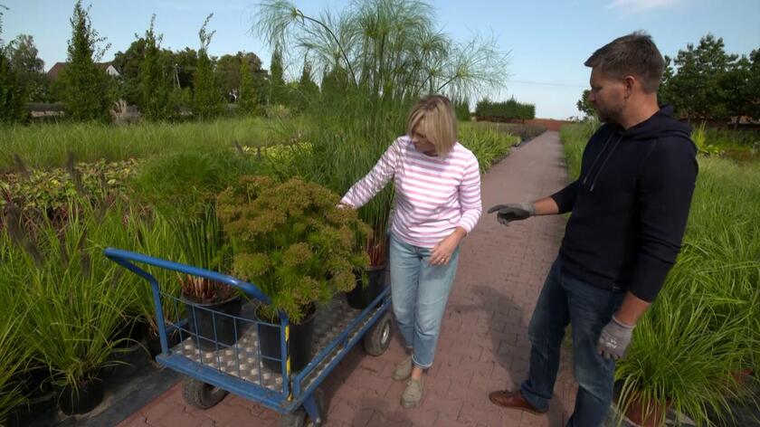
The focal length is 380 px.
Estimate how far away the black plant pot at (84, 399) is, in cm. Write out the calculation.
Edge pixels: (58, 404), (104, 391)
Physical size: about 26.4 cm
Size in pixels = sqrt((104 - 58)^2 + (404 - 391)^2) = 48 px
Distance = focal length * physical size / size in pixels = 380 * 26.4 / 48 = 209.0 cm
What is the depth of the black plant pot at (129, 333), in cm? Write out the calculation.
Edge pixels: (115, 333), (144, 333)
Physical size: about 21.1 cm
Size in pixels = 144 - 115 = 29 px
Distance = focal length * physical size / size in pixels = 380 * 21.1 / 29 = 276.5 cm
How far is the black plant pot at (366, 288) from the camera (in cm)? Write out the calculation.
Edge pixels: (385, 267), (350, 306)
Physical size: about 36.2 cm
Size in pixels = sqrt((385 - 350)^2 + (306 - 267)^2) = 52 px
Distance = focal length * physical size / size in pixels = 380 * 36.2 / 52 = 264.5 cm
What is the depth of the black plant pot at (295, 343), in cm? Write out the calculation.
Edge pixels: (313, 307), (265, 366)
Physical size: about 38.5 cm
Size in pixels = sqrt((313 - 265)^2 + (366 - 307)^2) = 76 px
Distance = focal length * physical size / size in pixels = 380 * 38.5 / 76 = 192.5 cm
